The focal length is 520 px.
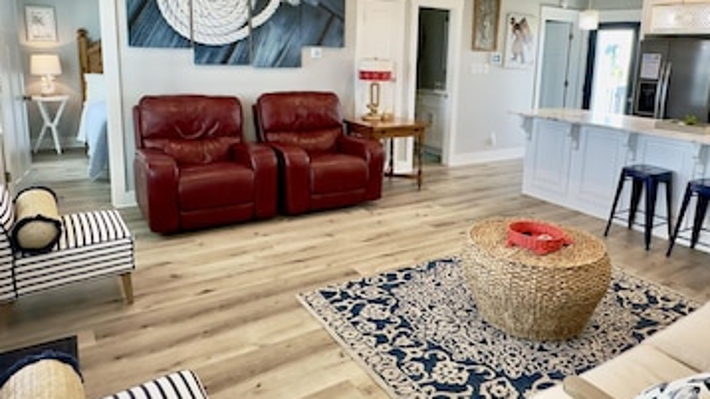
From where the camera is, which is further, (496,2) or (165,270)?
(496,2)

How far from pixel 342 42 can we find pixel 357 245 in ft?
7.96

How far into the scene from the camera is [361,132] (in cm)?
515

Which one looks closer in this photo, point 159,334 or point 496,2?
point 159,334

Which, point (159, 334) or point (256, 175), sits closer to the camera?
point (159, 334)

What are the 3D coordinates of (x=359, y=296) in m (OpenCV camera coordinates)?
(0.04, 0.54, 3.07)

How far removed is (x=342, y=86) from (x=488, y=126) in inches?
89.5

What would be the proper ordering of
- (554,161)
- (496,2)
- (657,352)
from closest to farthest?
1. (657,352)
2. (554,161)
3. (496,2)

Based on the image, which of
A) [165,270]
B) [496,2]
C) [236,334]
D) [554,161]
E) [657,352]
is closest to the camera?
[657,352]

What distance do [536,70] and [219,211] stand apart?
4880 mm

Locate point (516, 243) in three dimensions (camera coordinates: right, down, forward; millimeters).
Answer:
(819, 212, 2573)

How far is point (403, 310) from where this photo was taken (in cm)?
291

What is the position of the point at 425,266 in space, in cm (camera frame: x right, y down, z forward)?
(48, 43, 346)

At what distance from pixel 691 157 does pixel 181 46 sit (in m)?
4.29

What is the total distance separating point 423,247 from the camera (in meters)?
3.83

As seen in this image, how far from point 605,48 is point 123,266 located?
676 cm

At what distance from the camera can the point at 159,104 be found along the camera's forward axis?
4359 mm

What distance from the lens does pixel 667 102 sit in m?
5.81

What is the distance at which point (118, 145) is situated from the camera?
4600 mm

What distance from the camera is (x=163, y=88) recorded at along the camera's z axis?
4.62 m

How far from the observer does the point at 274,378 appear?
2.41m

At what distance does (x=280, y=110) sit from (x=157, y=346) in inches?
105

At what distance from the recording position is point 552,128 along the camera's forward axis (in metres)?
4.83
